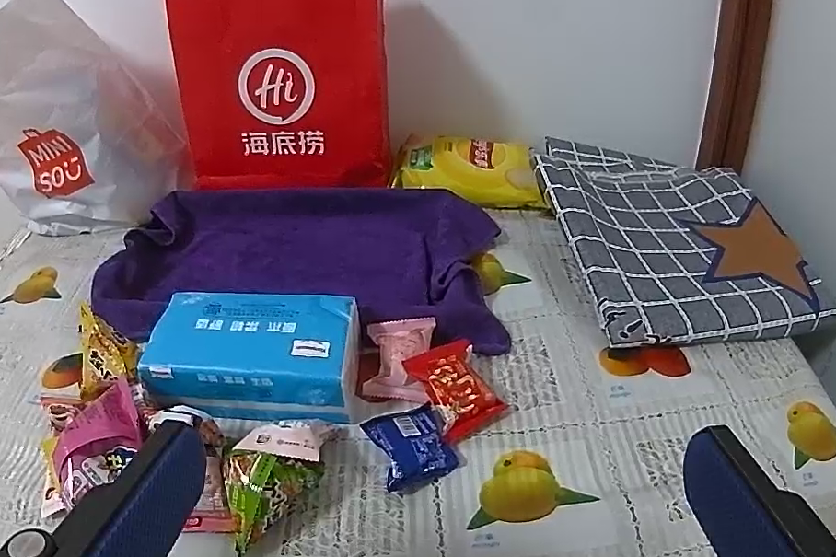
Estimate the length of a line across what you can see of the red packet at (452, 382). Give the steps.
True size ≈ 6.9 cm
Edge pixels: (433, 348), (478, 428)
Size in pixels = √((478 - 433)² + (428 - 348)²) = 92 px
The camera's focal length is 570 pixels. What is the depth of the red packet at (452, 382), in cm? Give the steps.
Depth = focal length × true size / size in pixels = 570 × 6.9 / 92 = 42.8 cm
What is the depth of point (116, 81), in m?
0.54
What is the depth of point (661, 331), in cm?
44.9
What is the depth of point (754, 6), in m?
0.60
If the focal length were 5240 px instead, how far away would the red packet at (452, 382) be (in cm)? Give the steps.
Depth = focal length × true size / size in pixels = 5240 × 6.9 / 92 = 393.0 cm
